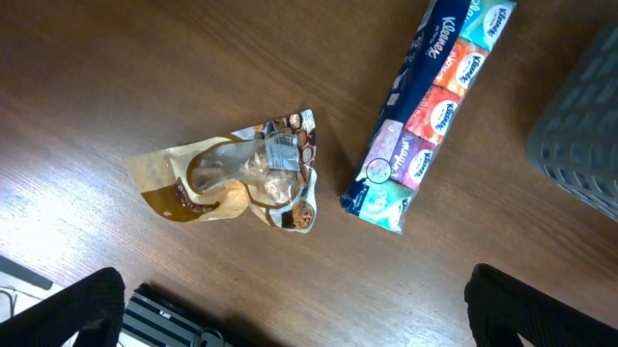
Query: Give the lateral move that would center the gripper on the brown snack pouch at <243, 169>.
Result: About 75 millimetres left.
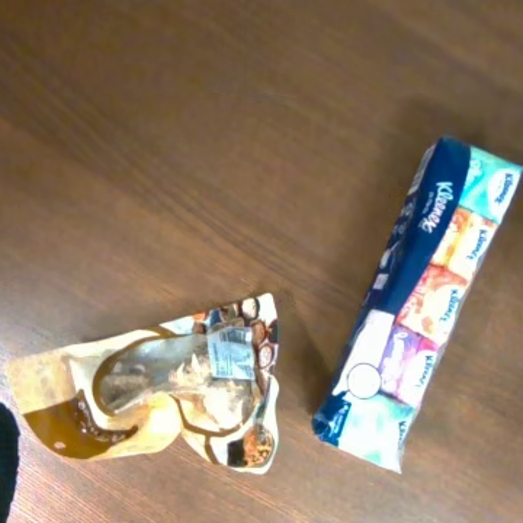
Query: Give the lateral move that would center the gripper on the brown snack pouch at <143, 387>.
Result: About 124 millimetres left.
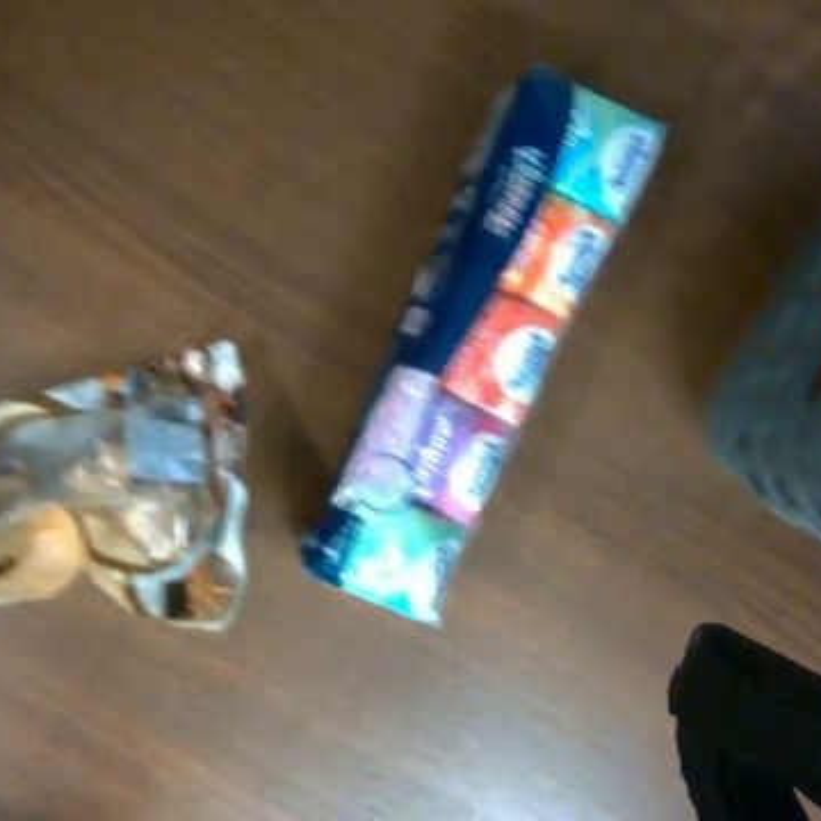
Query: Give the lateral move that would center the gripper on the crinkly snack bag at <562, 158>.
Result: About 121 millimetres right.
